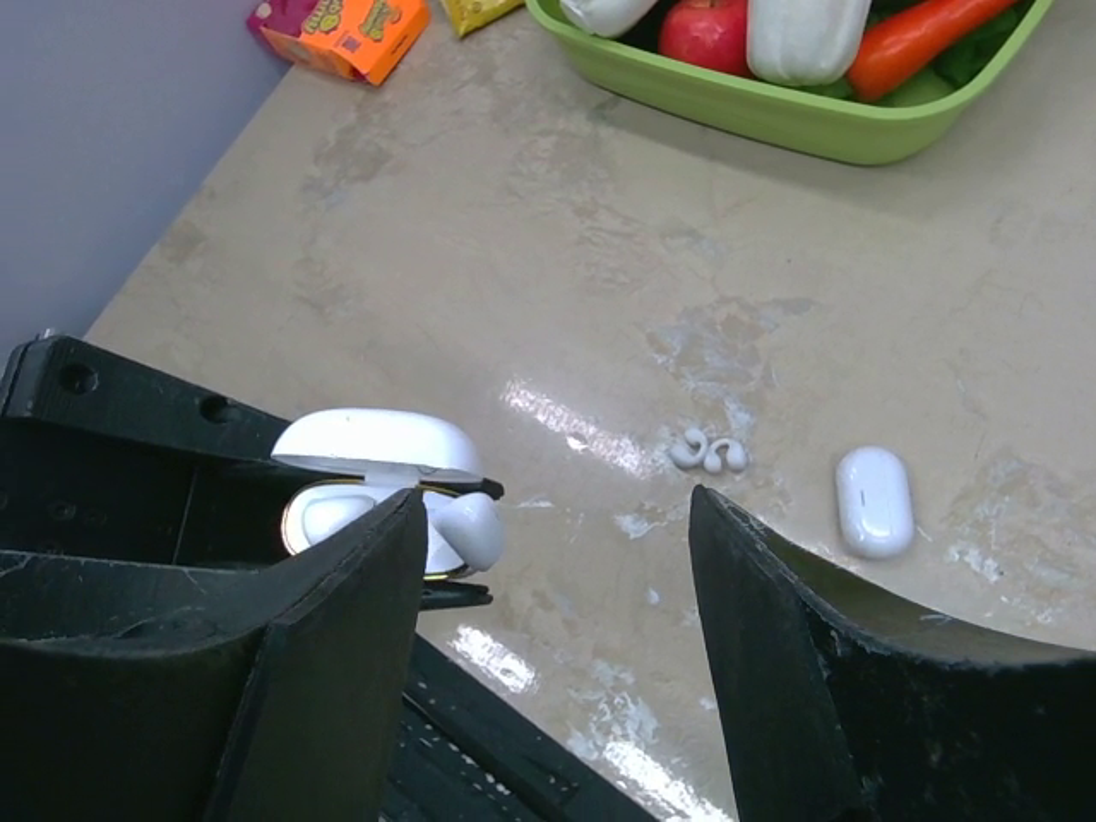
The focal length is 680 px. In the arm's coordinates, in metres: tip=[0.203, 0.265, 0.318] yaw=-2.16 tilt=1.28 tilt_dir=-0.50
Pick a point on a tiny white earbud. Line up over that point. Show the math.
Tiny white earbud: at (470, 523)
Where the gripper would land: (687, 627)
Error right in the image ≈ -0.023 m
Error up in the image ≈ -0.001 m
Image right, in the arm's axes = (cos(yaw), sin(yaw)) = (cos(-2.16), sin(-2.16)) = (-0.556, -0.831)
Image up, in the arm's axes = (-sin(yaw), cos(yaw)) = (0.831, -0.556)
Move = error right × image right + error up × image up = -0.023 × (-0.556, -0.831) + (-0.001) × (0.831, -0.556) = (0.012, 0.020) m
Goal = tip + move = (0.203, 0.265) + (0.012, 0.020) = (0.215, 0.285) m
Length of the move = √(0.012² + 0.020²) = 0.023 m
Lined up before the move (within 0.02 m)? 0.023 ≥ 0.02, so no
